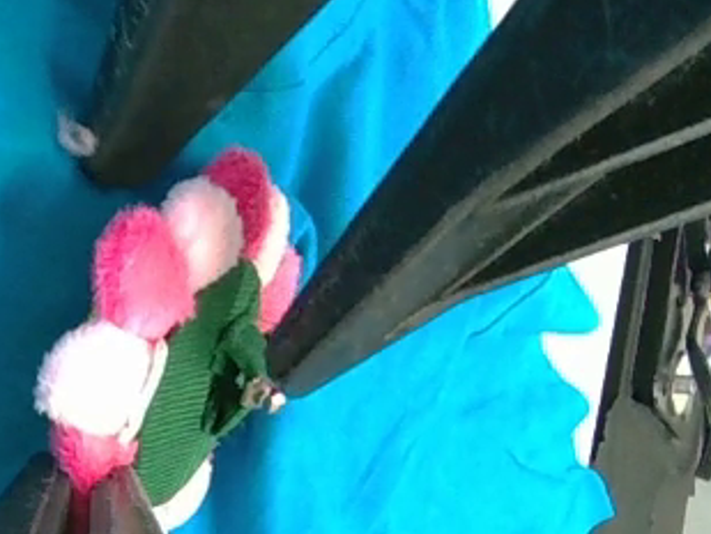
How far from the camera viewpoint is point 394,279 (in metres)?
0.121

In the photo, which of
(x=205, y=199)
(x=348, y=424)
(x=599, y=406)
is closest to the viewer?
(x=205, y=199)

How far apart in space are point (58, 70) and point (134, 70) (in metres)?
0.018

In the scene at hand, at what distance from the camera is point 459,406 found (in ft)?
0.952

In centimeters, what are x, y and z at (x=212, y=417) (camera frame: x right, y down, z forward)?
(-2.1, 2.3, 14.9)

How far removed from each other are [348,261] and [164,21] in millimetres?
42

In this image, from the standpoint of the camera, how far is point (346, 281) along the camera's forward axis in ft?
0.404

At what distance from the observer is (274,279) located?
0.164 meters

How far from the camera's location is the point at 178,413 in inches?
5.46

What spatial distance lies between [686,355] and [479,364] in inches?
9.36

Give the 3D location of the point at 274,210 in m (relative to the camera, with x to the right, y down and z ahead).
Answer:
(-0.013, -0.009, 0.158)

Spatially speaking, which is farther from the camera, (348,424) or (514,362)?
(514,362)

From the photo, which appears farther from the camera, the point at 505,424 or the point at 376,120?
the point at 505,424

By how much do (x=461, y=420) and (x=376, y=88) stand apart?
10.5 cm

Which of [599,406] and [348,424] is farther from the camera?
[599,406]

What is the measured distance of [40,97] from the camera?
145 millimetres

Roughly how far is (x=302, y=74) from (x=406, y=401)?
8.9 centimetres

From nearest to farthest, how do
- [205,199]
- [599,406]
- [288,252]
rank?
[205,199], [288,252], [599,406]

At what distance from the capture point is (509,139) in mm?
110

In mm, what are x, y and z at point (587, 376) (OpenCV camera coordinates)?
(84, 42, 397)

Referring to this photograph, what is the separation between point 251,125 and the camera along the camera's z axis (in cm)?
19.1

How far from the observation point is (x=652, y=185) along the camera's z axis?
0.490 ft
